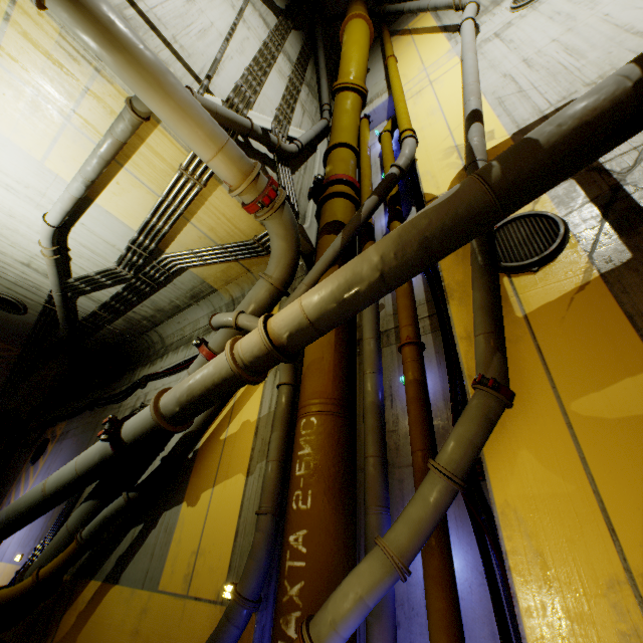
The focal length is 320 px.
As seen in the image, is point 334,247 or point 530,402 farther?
point 334,247

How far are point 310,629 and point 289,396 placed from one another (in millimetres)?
2368

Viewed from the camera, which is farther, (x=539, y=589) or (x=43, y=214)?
(x=43, y=214)

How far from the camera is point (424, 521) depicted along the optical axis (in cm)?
239

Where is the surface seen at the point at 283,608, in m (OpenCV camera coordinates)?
(-0.33, 2.51, 2.81)

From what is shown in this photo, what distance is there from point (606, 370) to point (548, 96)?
13.9ft

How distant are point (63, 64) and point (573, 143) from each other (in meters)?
5.72

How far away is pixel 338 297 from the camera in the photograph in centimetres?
321

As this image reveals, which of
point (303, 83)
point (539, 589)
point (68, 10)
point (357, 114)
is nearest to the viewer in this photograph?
point (539, 589)

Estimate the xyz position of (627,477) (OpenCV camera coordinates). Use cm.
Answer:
(204, 104, 214)

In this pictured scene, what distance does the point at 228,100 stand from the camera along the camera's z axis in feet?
18.0

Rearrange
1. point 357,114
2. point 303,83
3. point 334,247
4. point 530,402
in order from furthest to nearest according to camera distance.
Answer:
point 303,83
point 357,114
point 334,247
point 530,402

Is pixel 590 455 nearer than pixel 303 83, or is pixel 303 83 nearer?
pixel 590 455

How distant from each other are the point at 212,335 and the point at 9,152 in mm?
4392

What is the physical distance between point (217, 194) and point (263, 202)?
4.14 feet

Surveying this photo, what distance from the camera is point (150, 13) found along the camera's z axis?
4801mm

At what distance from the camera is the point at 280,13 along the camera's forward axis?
9.94m

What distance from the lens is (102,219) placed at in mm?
5910

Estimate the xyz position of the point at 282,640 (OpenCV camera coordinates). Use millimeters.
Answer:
(-322, 2653, 2674)

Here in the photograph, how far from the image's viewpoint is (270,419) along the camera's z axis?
457 centimetres

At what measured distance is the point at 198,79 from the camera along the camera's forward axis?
5.24 meters

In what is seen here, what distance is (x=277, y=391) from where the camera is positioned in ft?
15.7

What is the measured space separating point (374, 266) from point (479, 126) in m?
3.02
